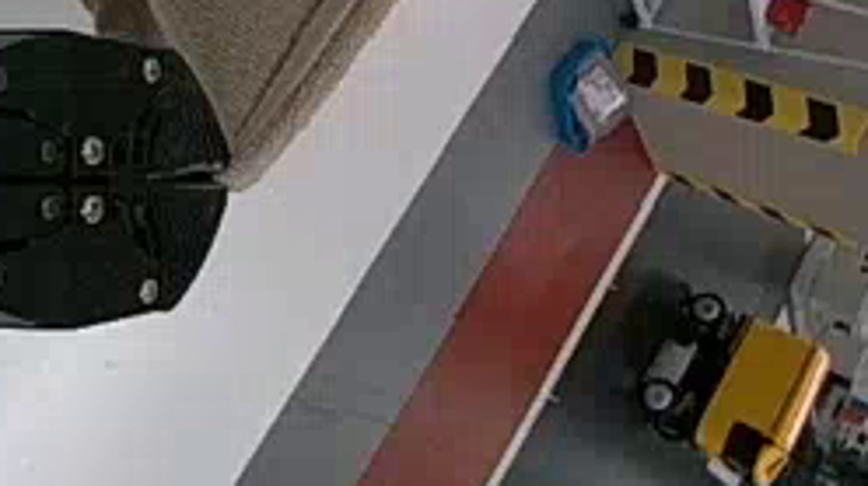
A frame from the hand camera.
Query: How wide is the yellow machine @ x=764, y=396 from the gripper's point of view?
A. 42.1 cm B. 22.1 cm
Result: A
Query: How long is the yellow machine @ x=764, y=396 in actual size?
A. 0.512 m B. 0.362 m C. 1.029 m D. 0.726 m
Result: D
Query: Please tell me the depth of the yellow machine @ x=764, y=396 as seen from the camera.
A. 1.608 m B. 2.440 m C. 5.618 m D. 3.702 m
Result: D
